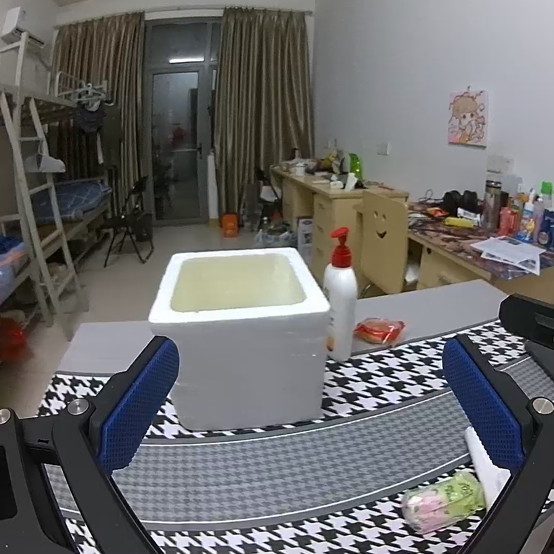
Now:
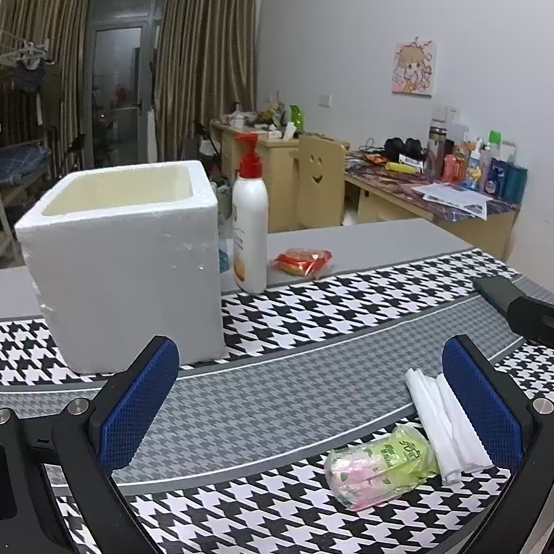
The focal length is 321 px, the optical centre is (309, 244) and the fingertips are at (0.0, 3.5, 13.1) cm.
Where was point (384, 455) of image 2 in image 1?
[447, 493]
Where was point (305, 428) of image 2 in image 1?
[386, 473]
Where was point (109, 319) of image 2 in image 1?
[231, 391]
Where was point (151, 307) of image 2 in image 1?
[265, 382]
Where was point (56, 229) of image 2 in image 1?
[195, 326]
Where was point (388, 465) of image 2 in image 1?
[449, 500]
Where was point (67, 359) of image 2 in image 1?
[180, 418]
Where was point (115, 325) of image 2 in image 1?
[236, 395]
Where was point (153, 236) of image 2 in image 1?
[278, 333]
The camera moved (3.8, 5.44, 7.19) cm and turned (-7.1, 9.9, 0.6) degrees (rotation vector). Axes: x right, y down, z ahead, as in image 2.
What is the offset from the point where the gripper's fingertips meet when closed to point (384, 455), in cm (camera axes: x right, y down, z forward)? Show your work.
Same point in image 1: (447, 493)
Lens distortion: too large to triangulate
Estimated depth ~ 18.7 cm
Right of the camera ~ 5.3 cm
Down from the camera ~ 15.0 cm
From the fingertips = (right, down, depth) - fingertips = (5.3, 15.0, 18.7) - (0.0, 3.5, 13.1) = (5.3, 11.5, 5.6) cm
Is that point where the fingertips would close? no
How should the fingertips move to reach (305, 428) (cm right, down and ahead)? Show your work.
Same point in image 1: (386, 473)
Lens distortion: too large to triangulate
Estimated depth ~ 23.5 cm
Right of the camera ~ -0.4 cm
Down from the camera ~ 15.3 cm
From the fingertips = (right, down, depth) - fingertips = (-0.4, 15.3, 23.5) - (0.0, 3.5, 13.1) = (-0.4, 11.8, 10.4) cm
Is that point where the fingertips would close? no
